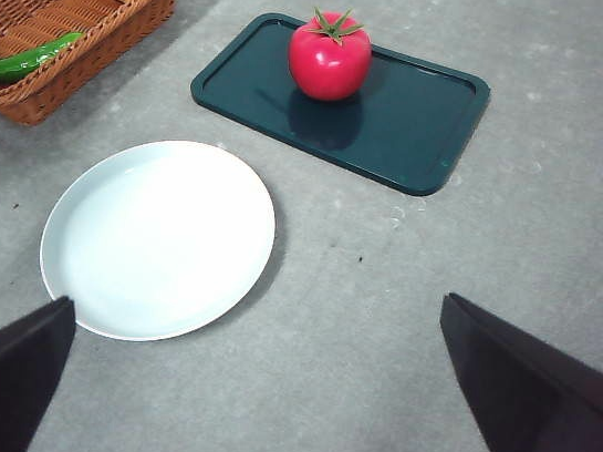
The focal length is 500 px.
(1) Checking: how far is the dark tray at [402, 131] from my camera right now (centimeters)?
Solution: 46.5 centimeters
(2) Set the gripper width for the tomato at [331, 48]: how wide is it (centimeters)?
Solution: 7.4 centimeters
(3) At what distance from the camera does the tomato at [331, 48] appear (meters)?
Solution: 0.443 meters
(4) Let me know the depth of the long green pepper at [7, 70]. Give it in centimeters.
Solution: 49.8 centimeters
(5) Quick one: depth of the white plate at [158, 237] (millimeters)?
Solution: 408 millimeters
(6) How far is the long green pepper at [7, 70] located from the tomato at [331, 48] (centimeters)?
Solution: 31.9 centimeters
